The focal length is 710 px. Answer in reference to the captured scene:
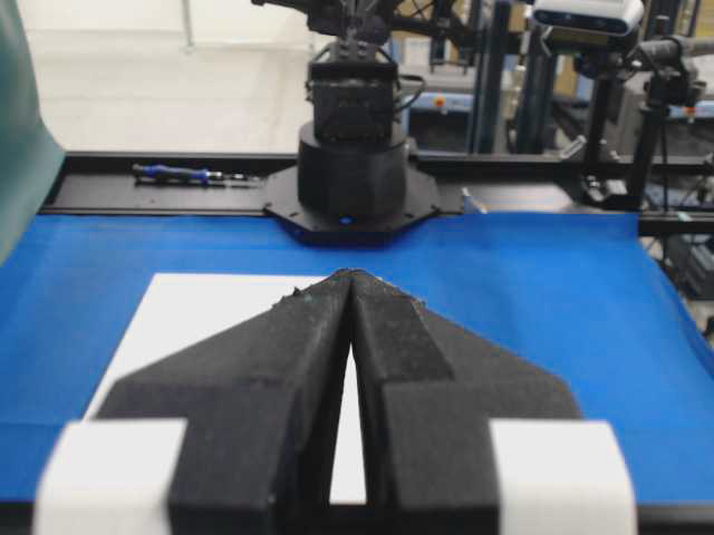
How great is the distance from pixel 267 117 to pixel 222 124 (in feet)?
0.63

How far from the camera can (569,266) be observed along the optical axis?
0.72 m

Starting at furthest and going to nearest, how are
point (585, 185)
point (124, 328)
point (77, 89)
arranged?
point (77, 89), point (585, 185), point (124, 328)

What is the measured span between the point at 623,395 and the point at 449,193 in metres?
0.79

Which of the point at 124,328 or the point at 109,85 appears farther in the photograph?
the point at 109,85

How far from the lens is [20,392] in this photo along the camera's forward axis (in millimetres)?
91

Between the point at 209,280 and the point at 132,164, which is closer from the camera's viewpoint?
the point at 209,280

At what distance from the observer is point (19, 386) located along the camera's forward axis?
92 mm

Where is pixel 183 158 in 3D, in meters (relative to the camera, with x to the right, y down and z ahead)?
(-0.214, -0.138, 0.940)

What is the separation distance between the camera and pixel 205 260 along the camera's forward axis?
72.5 cm

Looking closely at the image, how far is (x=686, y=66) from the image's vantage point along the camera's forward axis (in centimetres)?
77.9

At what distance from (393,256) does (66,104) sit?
105.15 inches

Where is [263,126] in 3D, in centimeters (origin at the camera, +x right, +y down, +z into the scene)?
(-32.3, -54.1, 280.8)

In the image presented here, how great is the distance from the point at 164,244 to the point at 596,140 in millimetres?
569

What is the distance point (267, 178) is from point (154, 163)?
0.521ft

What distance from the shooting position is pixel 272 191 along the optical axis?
83.7 centimetres

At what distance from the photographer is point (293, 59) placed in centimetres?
364.8

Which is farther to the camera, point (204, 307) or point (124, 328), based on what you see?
point (204, 307)

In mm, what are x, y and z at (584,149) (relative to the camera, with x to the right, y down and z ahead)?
(316, -151, 942)

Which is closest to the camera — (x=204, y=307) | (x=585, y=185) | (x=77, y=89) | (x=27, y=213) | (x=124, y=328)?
(x=124, y=328)

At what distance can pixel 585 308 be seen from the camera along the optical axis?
2.144 ft

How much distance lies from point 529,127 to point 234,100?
1.49m

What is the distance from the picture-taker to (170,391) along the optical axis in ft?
0.21
